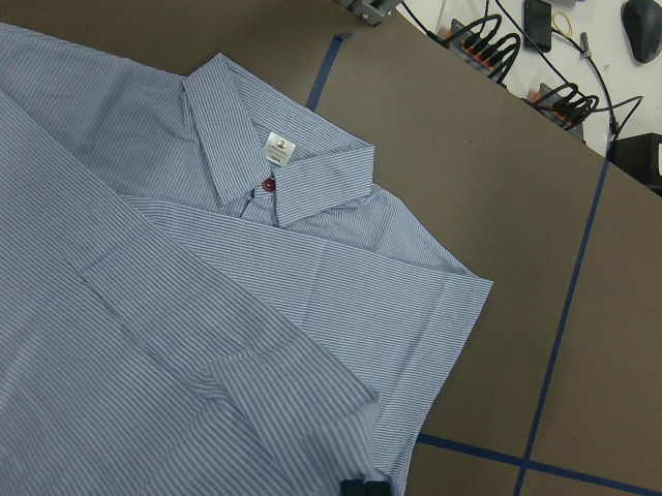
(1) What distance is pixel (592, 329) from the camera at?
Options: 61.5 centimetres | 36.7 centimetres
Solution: 61.5 centimetres
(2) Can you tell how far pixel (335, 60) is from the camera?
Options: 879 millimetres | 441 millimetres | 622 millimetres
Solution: 441 millimetres
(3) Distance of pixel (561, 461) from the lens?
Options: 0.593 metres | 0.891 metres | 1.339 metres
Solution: 0.593 metres
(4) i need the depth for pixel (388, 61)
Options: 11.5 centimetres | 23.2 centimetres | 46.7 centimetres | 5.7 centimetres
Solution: 46.7 centimetres
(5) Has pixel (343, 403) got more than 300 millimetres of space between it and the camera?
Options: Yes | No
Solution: No
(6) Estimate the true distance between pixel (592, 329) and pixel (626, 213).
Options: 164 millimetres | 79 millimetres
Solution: 164 millimetres
